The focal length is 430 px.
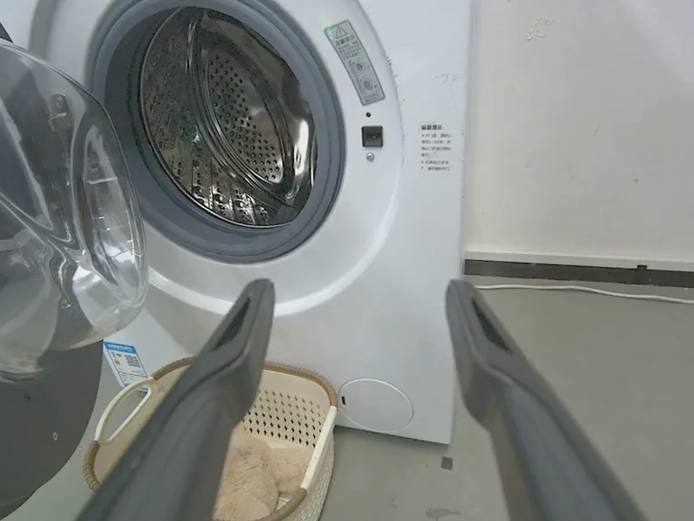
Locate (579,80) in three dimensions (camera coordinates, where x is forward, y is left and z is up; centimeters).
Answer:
(83.6, -45.4, 35.3)

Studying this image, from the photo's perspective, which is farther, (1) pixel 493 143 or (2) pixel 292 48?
(1) pixel 493 143

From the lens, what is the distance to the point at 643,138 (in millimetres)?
853

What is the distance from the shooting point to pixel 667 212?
906 millimetres

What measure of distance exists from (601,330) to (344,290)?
63.5 centimetres

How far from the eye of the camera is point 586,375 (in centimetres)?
77.8

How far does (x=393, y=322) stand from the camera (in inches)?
21.72

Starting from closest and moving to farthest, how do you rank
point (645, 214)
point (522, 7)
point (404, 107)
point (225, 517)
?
point (404, 107) < point (225, 517) < point (522, 7) < point (645, 214)

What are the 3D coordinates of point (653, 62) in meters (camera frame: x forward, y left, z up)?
(0.787, -0.569, 0.368)

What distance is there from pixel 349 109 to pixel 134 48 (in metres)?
0.29

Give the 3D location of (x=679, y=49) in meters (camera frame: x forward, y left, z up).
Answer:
(0.765, -0.605, 0.384)

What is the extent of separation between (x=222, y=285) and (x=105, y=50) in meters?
0.33

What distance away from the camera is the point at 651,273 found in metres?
0.97

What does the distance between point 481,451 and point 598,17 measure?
0.79 m

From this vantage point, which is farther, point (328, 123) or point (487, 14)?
point (487, 14)

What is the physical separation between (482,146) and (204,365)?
954 mm

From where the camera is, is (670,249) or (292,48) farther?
(670,249)

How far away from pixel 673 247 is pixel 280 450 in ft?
3.05

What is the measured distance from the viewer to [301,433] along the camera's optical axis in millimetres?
674

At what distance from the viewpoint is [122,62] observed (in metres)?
0.53

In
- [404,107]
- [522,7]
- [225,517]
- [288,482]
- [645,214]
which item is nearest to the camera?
[404,107]

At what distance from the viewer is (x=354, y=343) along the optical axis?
0.59 meters

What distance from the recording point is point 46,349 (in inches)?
13.26
